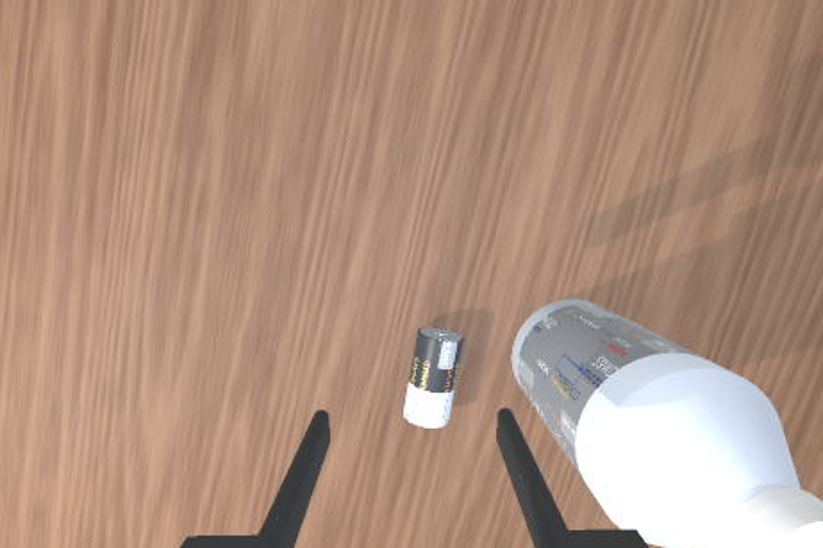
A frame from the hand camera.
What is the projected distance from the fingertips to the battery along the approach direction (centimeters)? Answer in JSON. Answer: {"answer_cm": 9.0}
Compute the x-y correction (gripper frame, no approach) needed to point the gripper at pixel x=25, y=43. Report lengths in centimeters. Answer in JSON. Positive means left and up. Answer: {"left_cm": 19.1, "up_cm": 15.2}
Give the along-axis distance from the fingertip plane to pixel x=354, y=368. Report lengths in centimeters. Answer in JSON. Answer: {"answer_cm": 11.4}
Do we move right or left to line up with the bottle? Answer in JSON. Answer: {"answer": "right"}
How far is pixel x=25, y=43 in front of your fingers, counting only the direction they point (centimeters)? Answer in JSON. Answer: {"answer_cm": 10.9}
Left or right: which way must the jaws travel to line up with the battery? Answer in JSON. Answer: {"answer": "right"}
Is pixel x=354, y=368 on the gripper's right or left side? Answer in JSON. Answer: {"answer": "left"}
